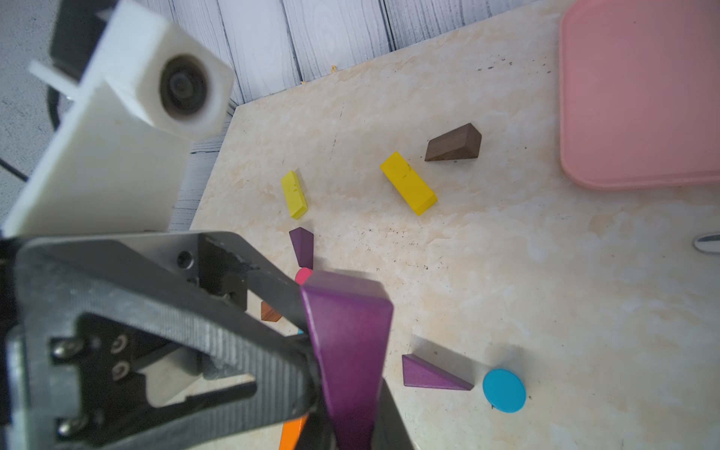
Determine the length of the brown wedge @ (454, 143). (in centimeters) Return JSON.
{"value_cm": 6.1}
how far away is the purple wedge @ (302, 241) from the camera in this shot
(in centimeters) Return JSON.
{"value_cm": 36.4}
